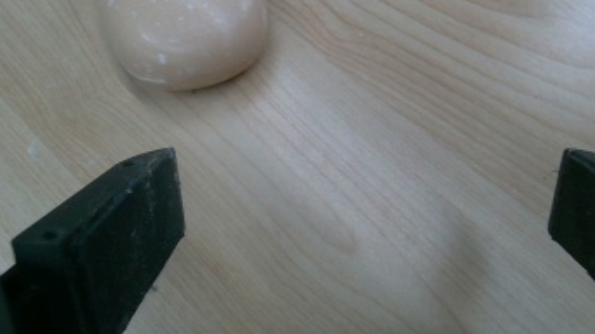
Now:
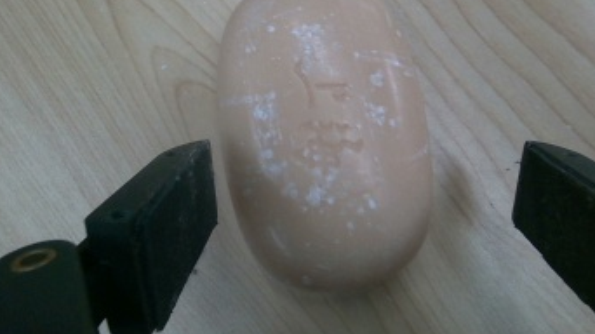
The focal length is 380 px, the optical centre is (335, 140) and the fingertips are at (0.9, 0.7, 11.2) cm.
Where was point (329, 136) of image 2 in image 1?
out of view
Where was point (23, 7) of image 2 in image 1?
out of view
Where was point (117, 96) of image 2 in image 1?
[16, 1]
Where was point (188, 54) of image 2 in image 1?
out of view
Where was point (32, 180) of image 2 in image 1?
out of view
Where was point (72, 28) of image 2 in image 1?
out of view
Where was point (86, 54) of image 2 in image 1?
out of view
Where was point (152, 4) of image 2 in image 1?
out of view
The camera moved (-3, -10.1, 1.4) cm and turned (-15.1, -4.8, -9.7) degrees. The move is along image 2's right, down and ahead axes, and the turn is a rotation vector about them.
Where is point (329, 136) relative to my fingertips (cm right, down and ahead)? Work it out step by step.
Same point in image 1: out of view, so can't triangulate
Estimated depth ≈ 9.6 cm
Right of the camera = (x - centre x) * depth / focal length = (329 - 335) * 9.6 / 380 = -0.2 cm
Down from the camera = (y - centre y) * depth / focal length = (136 - 140) * 9.6 / 380 = -0.1 cm
Offset = (right, down, depth) - fingertips = (-0.2, -0.1, 9.6) - (0.9, 0.7, 11.2) = (-1.1, -0.8, -1.6) cm
If I closed now, would that point be between the fingertips? maybe
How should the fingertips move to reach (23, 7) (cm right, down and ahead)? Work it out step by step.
Same point in image 1: out of view, so can't triangulate
Estimated depth ≈ 13.0 cm
Right of the camera = (x - centre x) * depth / focal length = (23 - 335) * 13.0 / 380 = -10.7 cm
Down from the camera = (y - centre y) * depth / focal length = (7 - 140) * 13.0 / 380 = -4.5 cm
Offset = (right, down, depth) - fingertips = (-10.7, -4.5, 13.0) - (0.9, 0.7, 11.2) = (-11.6, -5.2, 1.8) cm
If I closed now, would that point be between the fingertips? no
